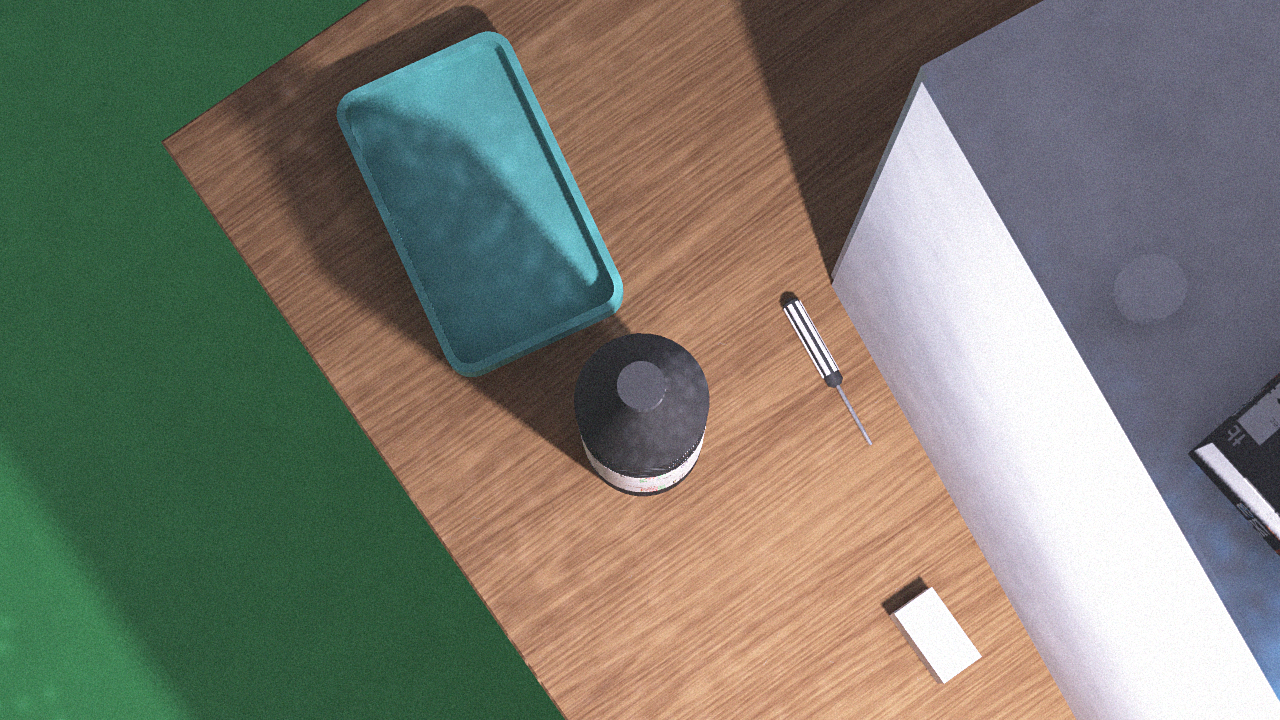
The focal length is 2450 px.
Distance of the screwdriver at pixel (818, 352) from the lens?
5.9 ft
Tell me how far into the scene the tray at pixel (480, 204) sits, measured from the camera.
6.0 ft
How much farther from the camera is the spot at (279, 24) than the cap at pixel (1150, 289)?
5.1 ft
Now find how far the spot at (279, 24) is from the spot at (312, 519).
1.8 ft
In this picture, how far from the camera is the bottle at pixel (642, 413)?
5.0 ft
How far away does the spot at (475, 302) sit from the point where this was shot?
6.0 ft
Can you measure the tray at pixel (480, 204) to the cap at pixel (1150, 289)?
2.5 ft
